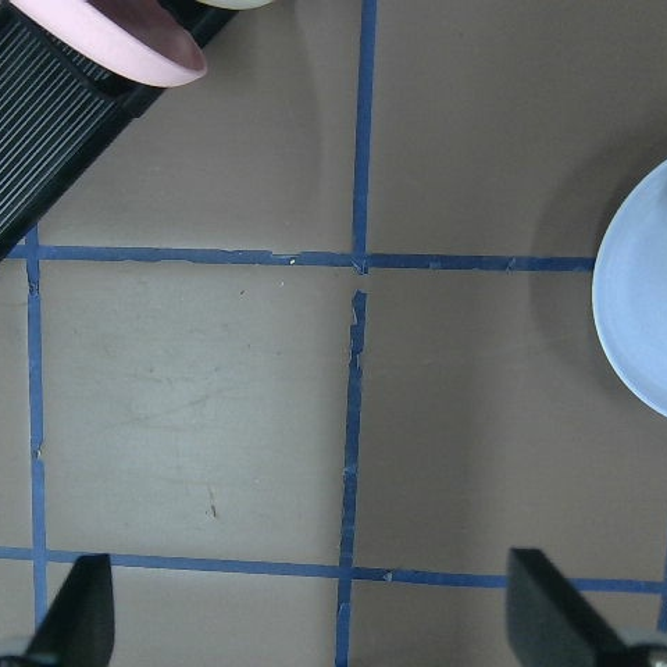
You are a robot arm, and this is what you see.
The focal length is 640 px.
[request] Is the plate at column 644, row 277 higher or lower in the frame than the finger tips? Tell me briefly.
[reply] In the frame, the plate at column 644, row 277 appears higher than the finger tips.
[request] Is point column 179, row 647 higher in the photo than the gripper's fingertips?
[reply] No.
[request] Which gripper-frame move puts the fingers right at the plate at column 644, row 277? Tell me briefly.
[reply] I'd say 25.4 cm to the right, 6.6 cm up and 29.4 cm forward.
